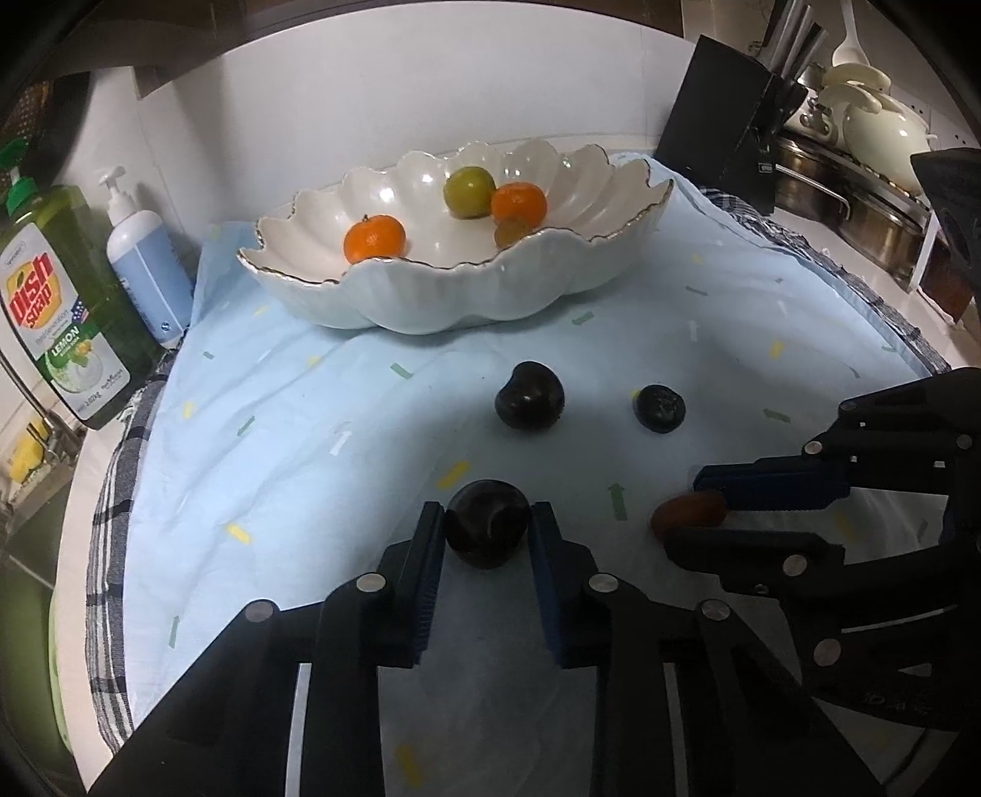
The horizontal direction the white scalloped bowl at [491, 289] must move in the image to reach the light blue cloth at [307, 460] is left.
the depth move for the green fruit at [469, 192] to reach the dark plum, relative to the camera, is closer
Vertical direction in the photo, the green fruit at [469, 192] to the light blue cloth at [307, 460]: down.
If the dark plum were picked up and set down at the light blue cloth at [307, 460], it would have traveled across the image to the left.
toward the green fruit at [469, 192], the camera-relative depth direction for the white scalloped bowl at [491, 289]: farther
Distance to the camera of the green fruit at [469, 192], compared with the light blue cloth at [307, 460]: farther.
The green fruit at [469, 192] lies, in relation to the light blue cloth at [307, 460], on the right side of it in the image.
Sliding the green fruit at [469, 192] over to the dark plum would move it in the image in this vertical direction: down.
